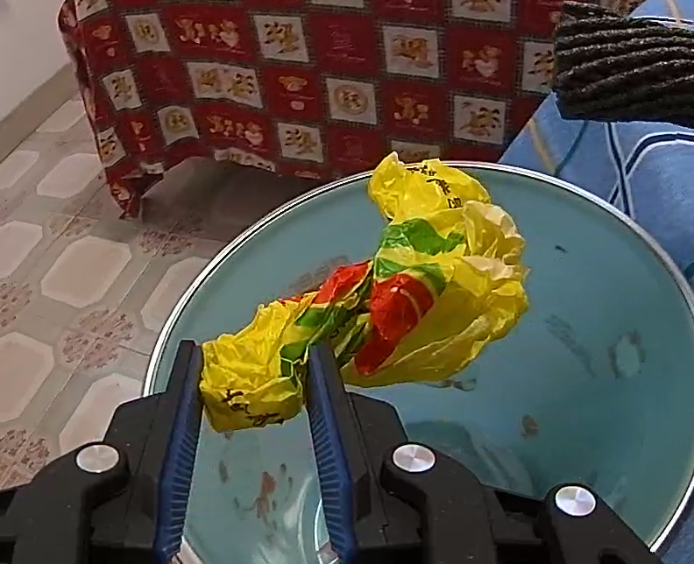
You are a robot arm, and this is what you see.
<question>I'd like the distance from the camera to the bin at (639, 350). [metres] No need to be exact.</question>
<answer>0.22</answer>
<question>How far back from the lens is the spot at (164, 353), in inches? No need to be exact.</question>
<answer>8</answer>
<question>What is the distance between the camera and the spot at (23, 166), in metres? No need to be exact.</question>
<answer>1.40</answer>
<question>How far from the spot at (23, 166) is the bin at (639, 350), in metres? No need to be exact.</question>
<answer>1.67</answer>
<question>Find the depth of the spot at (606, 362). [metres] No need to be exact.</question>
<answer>0.25</answer>
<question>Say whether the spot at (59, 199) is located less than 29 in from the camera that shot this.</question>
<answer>nope</answer>
